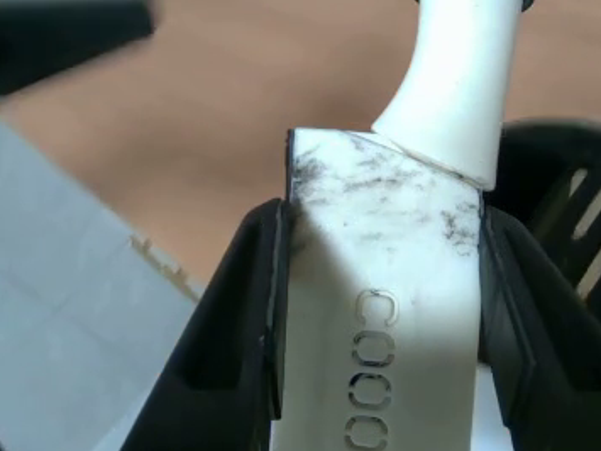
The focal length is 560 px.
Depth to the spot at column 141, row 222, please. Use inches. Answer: 26.3in
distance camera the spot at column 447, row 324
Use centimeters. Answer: 12.7cm
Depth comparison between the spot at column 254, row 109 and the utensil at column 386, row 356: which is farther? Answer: The spot at column 254, row 109
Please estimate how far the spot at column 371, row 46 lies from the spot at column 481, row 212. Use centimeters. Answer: 66.5cm
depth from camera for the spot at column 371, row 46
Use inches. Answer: 29.5in
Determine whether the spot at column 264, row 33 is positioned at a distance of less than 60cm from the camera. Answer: No
